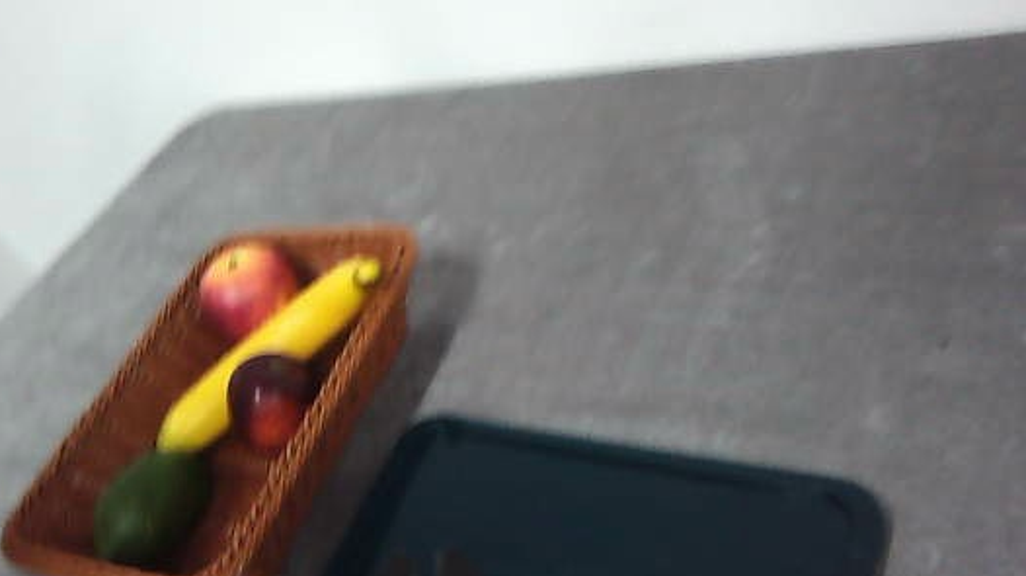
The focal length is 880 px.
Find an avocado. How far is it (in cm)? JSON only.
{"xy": [157, 498], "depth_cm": 51.6}
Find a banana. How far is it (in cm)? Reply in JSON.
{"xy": [324, 307], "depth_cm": 57.0}
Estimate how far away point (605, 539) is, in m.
0.453
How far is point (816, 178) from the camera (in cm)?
57.3
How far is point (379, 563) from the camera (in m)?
0.497
